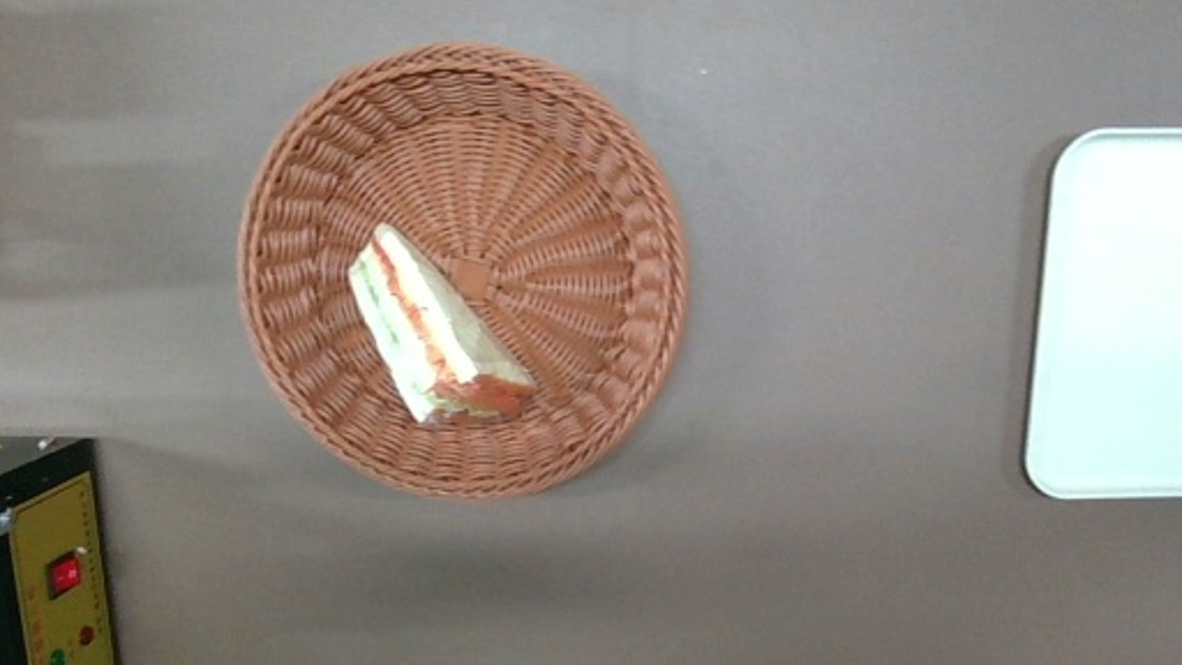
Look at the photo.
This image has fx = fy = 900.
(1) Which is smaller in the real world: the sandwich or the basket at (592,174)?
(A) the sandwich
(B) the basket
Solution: A
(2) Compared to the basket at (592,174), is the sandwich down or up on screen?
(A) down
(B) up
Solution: A
